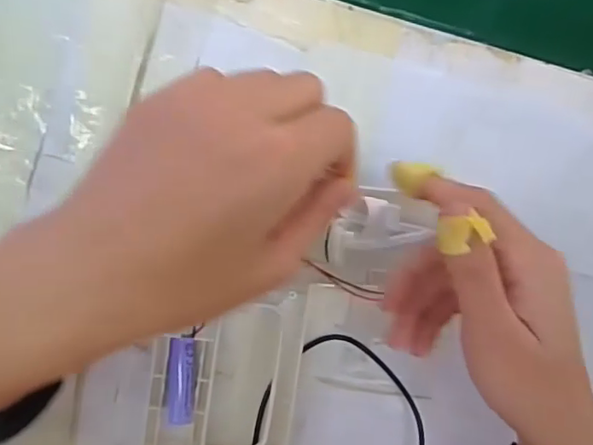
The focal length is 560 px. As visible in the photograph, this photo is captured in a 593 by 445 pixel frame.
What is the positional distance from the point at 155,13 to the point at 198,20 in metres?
0.025

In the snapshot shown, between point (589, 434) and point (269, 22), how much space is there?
11.17 inches

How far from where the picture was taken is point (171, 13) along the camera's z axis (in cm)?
34.8

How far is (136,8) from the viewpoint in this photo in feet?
1.136

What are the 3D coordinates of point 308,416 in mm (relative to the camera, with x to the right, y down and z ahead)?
(8, 128, 357)

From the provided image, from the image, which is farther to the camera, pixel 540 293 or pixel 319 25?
pixel 319 25

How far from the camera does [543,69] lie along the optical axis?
1.238ft

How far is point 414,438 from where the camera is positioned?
1.140 ft

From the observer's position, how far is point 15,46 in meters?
0.331

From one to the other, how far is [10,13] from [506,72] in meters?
0.299

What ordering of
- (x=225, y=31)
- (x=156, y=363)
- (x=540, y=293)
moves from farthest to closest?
(x=225, y=31) > (x=156, y=363) > (x=540, y=293)

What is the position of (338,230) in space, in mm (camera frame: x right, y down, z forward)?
(23, 5, 305)

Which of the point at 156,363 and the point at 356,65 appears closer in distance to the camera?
the point at 156,363

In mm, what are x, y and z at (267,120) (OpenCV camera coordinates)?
(-9, -32, 183)

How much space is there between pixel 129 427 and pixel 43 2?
0.255 metres

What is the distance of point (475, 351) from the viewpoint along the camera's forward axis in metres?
0.234

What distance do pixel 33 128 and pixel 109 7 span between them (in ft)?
0.275

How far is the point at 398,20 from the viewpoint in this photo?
368mm

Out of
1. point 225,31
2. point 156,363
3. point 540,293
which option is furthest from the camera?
point 225,31

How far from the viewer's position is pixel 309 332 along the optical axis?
1.149 ft

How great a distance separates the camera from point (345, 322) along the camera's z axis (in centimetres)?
35.6

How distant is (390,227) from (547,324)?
0.331ft
